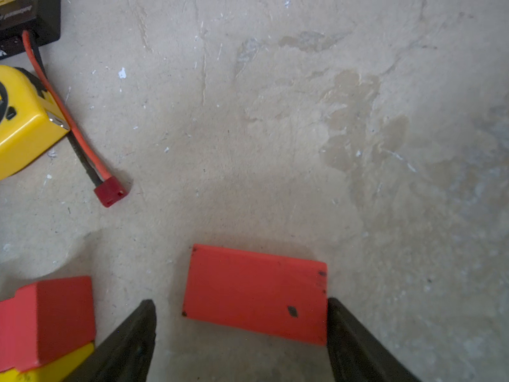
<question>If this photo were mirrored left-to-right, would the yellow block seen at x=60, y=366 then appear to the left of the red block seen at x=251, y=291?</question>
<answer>No.</answer>
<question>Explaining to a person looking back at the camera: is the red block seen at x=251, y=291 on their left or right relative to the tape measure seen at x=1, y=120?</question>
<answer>Left.</answer>
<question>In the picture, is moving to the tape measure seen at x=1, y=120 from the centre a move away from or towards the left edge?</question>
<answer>Towards.</answer>
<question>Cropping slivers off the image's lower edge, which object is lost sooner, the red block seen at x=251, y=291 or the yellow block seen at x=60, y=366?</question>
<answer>The yellow block.</answer>
